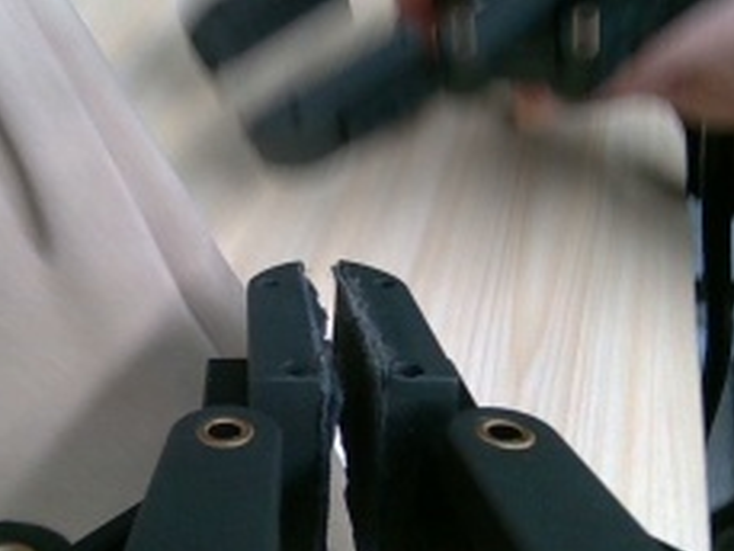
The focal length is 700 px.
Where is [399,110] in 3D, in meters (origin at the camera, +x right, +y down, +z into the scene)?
(0.006, -0.035, 0.152)

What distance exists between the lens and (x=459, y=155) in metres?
0.248

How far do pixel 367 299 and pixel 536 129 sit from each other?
0.209 meters

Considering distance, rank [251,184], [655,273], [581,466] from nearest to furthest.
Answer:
[581,466]
[251,184]
[655,273]

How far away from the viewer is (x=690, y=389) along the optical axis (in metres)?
0.243

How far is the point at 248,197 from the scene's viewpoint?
0.188 m

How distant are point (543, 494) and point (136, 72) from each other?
170mm

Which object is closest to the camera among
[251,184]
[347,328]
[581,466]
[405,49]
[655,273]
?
[581,466]

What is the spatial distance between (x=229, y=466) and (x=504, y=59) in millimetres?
105

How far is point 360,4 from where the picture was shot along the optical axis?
0.858 ft

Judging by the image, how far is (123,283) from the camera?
146 mm

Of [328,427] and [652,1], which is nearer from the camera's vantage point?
[328,427]

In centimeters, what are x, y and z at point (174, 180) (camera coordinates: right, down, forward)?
(-4.8, -2.4, 16.9)

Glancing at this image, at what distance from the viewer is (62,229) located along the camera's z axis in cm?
14.6

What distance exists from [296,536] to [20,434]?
58 millimetres

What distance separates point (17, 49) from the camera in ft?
0.538

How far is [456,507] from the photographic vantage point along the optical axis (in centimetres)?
6.9

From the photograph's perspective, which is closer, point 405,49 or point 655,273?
point 405,49

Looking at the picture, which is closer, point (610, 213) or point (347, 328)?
point (347, 328)

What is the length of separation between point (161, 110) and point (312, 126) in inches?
2.55

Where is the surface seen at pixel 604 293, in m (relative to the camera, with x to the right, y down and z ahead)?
(0.078, 0.006, 0.248)

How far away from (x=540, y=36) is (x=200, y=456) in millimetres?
110

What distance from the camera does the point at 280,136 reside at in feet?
0.478
